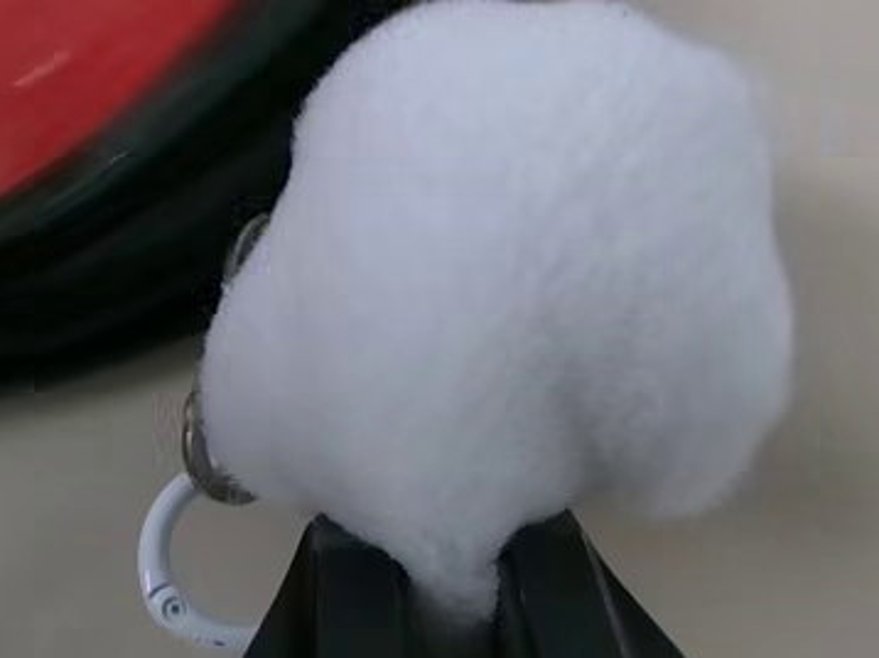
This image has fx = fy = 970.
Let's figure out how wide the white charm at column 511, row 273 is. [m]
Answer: About 0.045 metres across.
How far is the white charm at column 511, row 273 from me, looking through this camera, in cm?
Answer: Depth: 6.8 centimetres.
